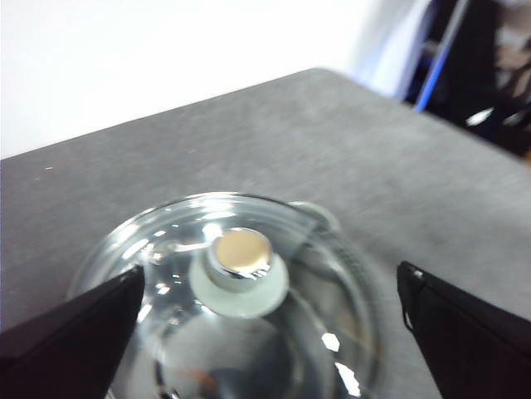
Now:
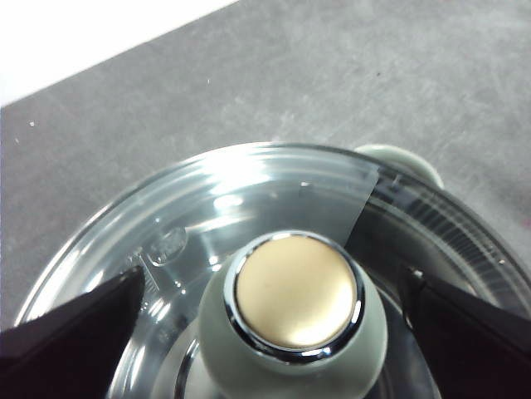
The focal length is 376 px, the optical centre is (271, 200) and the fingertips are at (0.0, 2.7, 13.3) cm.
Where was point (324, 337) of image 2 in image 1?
[253, 270]
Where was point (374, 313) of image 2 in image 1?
[278, 270]
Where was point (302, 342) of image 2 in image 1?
[244, 271]
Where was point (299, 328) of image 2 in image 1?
[243, 266]
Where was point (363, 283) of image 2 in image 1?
[275, 256]
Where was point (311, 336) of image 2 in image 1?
[248, 269]
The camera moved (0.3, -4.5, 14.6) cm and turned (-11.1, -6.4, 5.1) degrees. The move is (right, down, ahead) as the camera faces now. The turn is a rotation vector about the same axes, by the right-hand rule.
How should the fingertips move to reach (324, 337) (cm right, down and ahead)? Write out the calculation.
Same point in image 1: (253, 270)
Lens distortion: small
With the camera's turn undone = (253, 270) rotated by (11.1, 6.4, -5.1) degrees = (298, 196)
Disparity in y = 196 - 337 = -141 px
Pixels from centre = 196 - 200 = -4 px
Depth = (focal length × move down - pixels from centre × move ahead) / disparity = (376 × (-4.5) - (-4) × 14.6) / (-141) = (-1692 - (-58.4)) / (-141) = -1633.6 / (-141) = 11.6 cm
Right of the camera = (x - centre x) × depth / focal length = (324 - 271) × 11.6 / 376 = 1.6 cm
Down from the camera = (y - centre y) × depth / focal length = (337 - 200) × 11.6 / 376 = 4.2 cm
Offset = (right, down, depth) - fingertips = (1.6, 4.2, 11.6) - (0.0, 2.7, 13.3) = (1.6, 1.5, -1.7) cm
Between the fingers? yes
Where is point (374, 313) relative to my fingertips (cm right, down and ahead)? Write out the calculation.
Same point in image 1: (278, 270)
Lens distortion: small
With the camera's turn undone = (278, 270) rotated by (11.1, 6.4, -5.1) degrees = (323, 194)
Disparity in y = 194 - 313 = -119 px
Pixels from centre = 194 - 200 = -6 px
Depth = (focal length × move down - pixels from centre × move ahead) / disparity = (376 × (-4.5) - (-6) × 14.6) / (-119) = (-1692 - (-87.6)) / (-119) = -1604.4 / (-119) = 13.5 cm
Right of the camera = (x - centre x) × depth / focal length = (374 - 271) × 13.5 / 376 = 3.7 cm
Down from the camera = (y - centre y) × depth / focal length = (313 - 200) × 13.5 / 376 = 4.1 cm
Offset = (right, down, depth) - fingertips = (3.7, 4.1, 13.5) - (0.0, 2.7, 13.3) = (3.7, 1.4, 0.2) cm
Between the fingers? maybe
